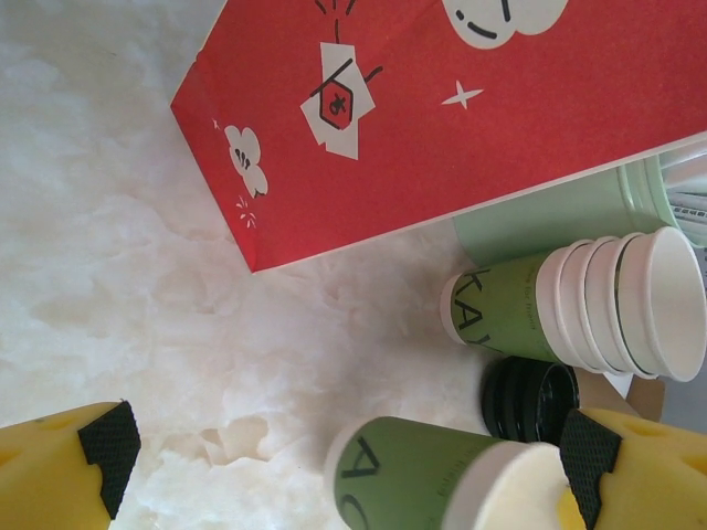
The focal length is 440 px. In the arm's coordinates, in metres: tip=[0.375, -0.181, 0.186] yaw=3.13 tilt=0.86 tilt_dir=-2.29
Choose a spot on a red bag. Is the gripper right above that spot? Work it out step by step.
Red bag: at (442, 109)
Spot straight below the gripper: (152, 373)
Gap right in the image: about 0.031 m
Gap up in the image: about 0.083 m
Image right, in the arm's axes = (cos(yaw), sin(yaw)) = (cos(3.13), sin(3.13)) = (-1.000, 0.012)
Image up, in the arm's axes = (-sin(yaw), cos(yaw)) = (-0.012, -1.000)
Move = gap right * image right + gap up * image up = 0.031 * (-1.000, 0.012) + 0.083 * (-0.012, -1.000) = (-0.032, -0.083) m
Target = tip + move = (0.375, -0.181) + (-0.032, -0.083) = (0.343, -0.264) m
Length of the move = sqrt((-0.032)^2 + (-0.083)^2) = 0.089 m
Lined up (within 0.02 m)? 0.089 >= 0.02, so no
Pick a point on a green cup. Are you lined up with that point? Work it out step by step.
Green cup: at (431, 481)
Spot straight below the gripper: (152, 373)
Gap right in the image: about 0.090 m
Gap up in the image: about -0.042 m
Image right, in the arm's axes = (cos(yaw), sin(yaw)) = (cos(3.13), sin(3.13)) = (-1.000, 0.012)
Image up, in the arm's axes = (-sin(yaw), cos(yaw)) = (-0.012, -1.000)
Move = gap right * image right + gap up * image up = 0.090 * (-1.000, 0.012) + (-0.042) * (-0.012, -1.000) = (-0.089, 0.043) m
Target = tip + move = (0.375, -0.181) + (-0.089, 0.043) = (0.286, -0.138) m
Length of the move = sqrt((-0.089)^2 + 0.043^2) = 0.099 m
Lined up (within 0.02 m)? 0.099 >= 0.02, so no
